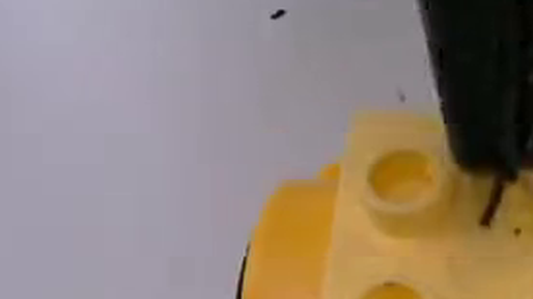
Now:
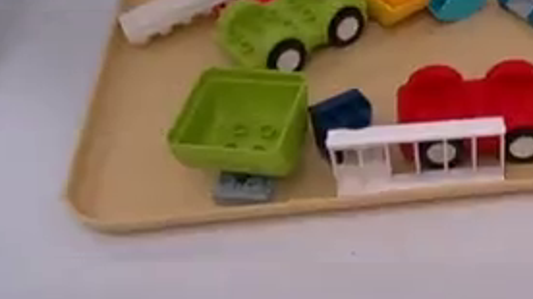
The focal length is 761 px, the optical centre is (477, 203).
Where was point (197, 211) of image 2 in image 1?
out of view
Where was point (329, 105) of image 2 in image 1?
out of view
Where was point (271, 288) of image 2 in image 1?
out of view
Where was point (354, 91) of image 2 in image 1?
out of view
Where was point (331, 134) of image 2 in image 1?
out of view
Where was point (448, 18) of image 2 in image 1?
out of view
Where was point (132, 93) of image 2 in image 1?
out of view
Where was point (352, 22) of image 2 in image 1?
out of view
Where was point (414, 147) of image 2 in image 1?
out of view
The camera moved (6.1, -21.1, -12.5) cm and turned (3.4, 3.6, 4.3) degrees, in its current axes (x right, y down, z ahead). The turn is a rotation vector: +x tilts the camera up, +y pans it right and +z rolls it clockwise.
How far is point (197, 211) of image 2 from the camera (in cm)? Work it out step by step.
Match in image 1: out of view, so can't triangulate
Estimated depth ≈ 42.0 cm
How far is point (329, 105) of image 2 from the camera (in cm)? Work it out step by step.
Match in image 1: out of view, so can't triangulate
Estimated depth ≈ 43.6 cm
